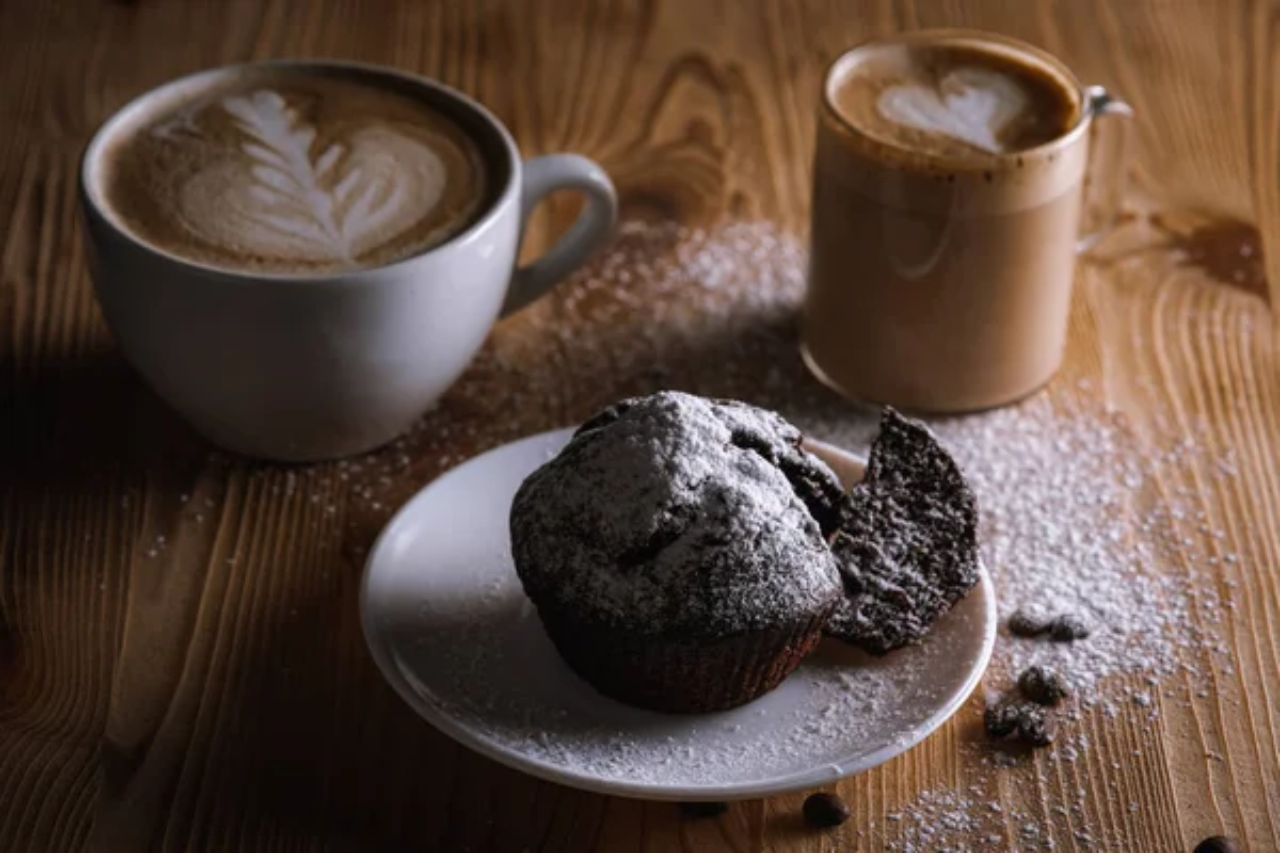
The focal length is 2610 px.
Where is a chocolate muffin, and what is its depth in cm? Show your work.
Pixel: (681, 551)
Edge pixels: (510, 525), (839, 576)
Size in pixels = √((839 - 510)² + (576 - 525)²) = 333 px
Physical size ≈ 7.2 cm
Distance = focal length · physical size / size in pixels = 2610 · 7.2 / 333 = 56.4 cm
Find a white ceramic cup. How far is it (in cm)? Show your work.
Pixel: (336, 318)
Edge pixels: (122, 348), (609, 233)
Size in pixels = √((609 - 122)² + (348 - 233)²) = 500 px
Physical size ≈ 12.3 cm
Distance = focal length · physical size / size in pixels = 2610 · 12.3 / 500 = 64.2 cm
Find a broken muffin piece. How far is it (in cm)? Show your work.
Pixel: (903, 540)
Edge pixels: (884, 653), (922, 425)
Size in pixels = √((922 - 884)² + (653 - 425)²) = 231 px
Physical size ≈ 5.3 cm
Distance = focal length · physical size / size in pixels = 2610 · 5.3 / 231 = 59.9 cm
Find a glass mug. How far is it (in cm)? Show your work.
Pixel: (948, 231)
Edge pixels: (901, 406), (999, 39)
Size in pixels = √((999 - 901)² + (406 - 39)²) = 380 px
Physical size ≈ 9.9 cm
Distance = focal length · physical size / size in pixels = 2610 · 9.9 / 380 = 68.0 cm
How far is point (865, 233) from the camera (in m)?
0.67
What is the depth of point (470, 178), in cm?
67.5
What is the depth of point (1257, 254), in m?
0.76
